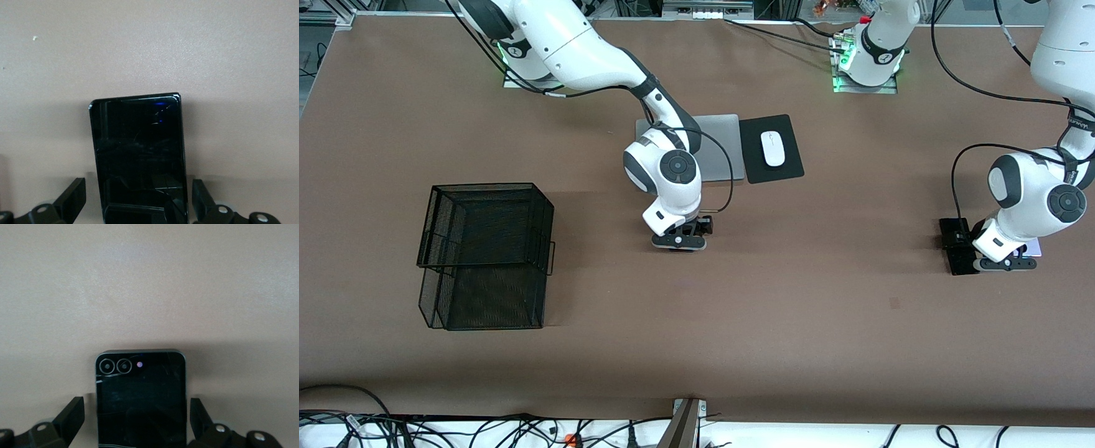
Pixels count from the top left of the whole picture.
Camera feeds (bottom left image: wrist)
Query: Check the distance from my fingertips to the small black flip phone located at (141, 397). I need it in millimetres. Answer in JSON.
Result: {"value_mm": 29}
